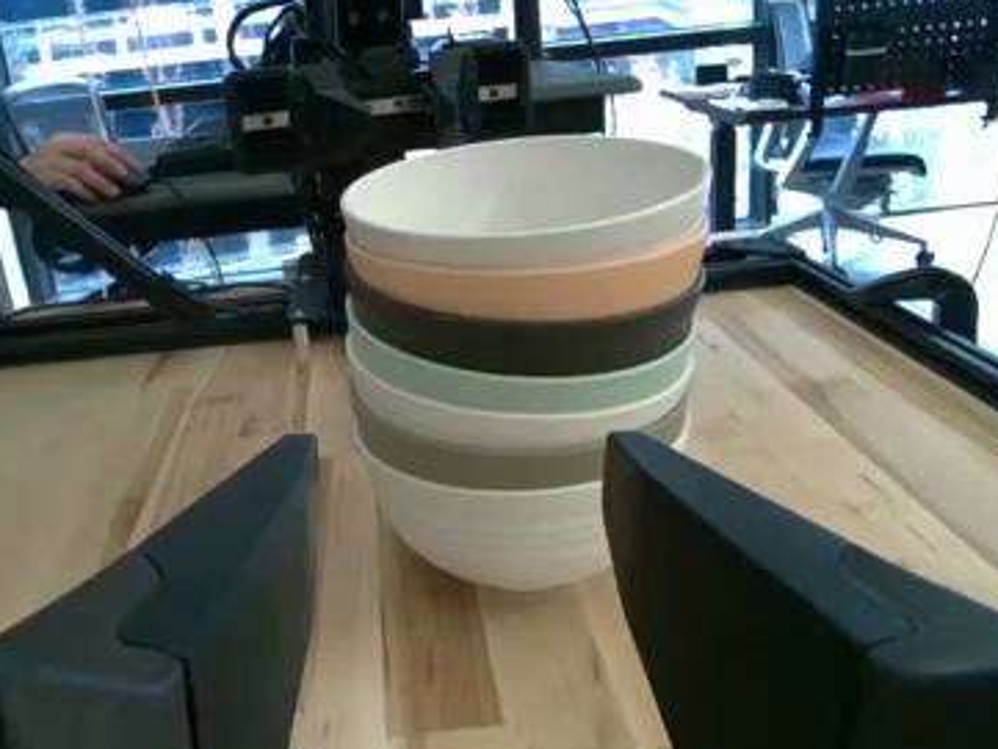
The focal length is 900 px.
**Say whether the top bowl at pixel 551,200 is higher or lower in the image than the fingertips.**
The top bowl at pixel 551,200 is higher in the image.

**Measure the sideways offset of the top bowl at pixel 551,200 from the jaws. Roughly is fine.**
3 in right to line up with the top bowl at pixel 551,200.

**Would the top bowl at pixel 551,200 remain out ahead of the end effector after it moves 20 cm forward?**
yes

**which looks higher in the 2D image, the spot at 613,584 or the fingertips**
In the 2D image, the fingertips appear higher than the spot at 613,584.

